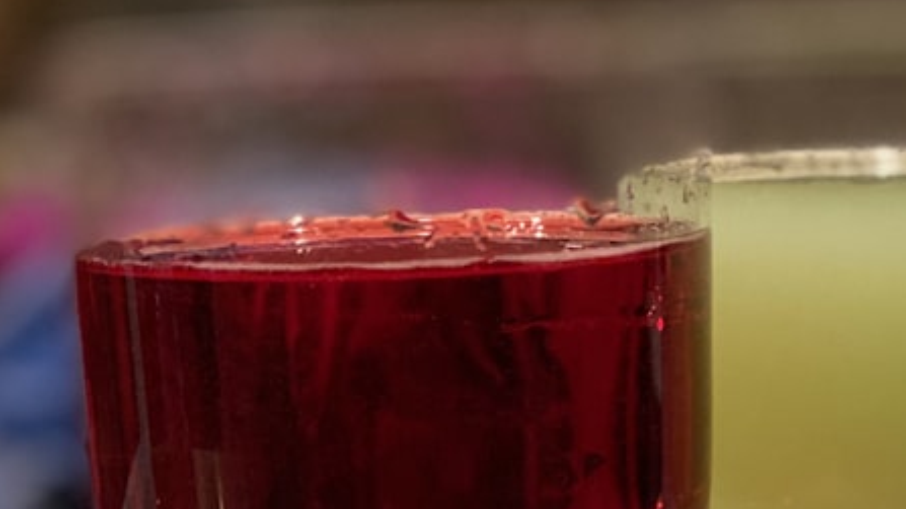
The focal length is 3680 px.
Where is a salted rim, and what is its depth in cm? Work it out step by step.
Pixel: (392, 242)
Endpoints: (76, 254), (702, 230)
Apparent size = sqrt((702 - 76)**2 + (254 - 230)**2) = 626 px
Real size ~ 6.9 cm
Distance = focal length * real size / apparent size = 3680 * 6.9 / 626 = 40.6 cm
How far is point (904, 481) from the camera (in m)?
0.440
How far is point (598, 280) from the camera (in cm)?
39.6
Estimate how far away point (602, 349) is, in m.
0.398
